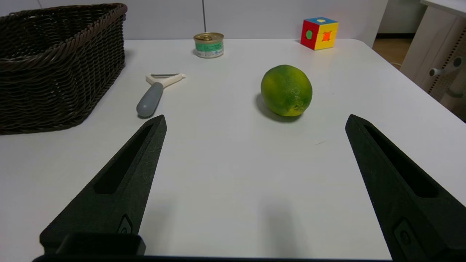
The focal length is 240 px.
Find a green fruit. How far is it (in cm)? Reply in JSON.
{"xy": [286, 90], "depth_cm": 29.6}
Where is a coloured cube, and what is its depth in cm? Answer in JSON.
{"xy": [319, 33], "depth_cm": 52.4}
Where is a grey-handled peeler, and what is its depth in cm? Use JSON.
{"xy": [150, 98], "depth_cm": 35.0}
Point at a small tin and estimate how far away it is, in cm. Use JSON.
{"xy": [208, 44], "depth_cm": 49.4}
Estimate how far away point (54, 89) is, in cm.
27.8
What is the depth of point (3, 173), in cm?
25.7
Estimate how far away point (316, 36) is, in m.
0.530
